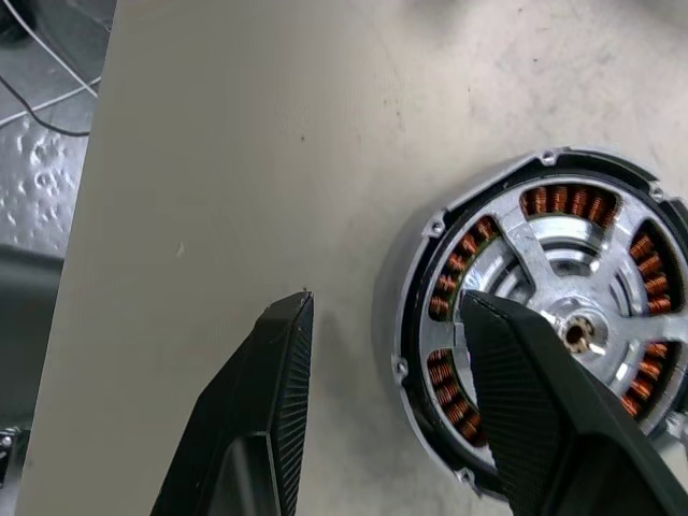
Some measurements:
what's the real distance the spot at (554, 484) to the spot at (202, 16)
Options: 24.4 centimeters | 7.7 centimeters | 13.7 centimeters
13.7 centimeters

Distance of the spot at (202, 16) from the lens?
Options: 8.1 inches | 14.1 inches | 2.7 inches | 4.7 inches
4.7 inches

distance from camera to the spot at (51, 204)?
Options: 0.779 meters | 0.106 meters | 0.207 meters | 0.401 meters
0.779 meters

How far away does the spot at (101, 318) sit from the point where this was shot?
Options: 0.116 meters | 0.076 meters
0.116 meters

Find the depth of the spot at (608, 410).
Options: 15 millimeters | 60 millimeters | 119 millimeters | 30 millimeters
60 millimeters

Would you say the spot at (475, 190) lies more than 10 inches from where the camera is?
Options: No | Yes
No

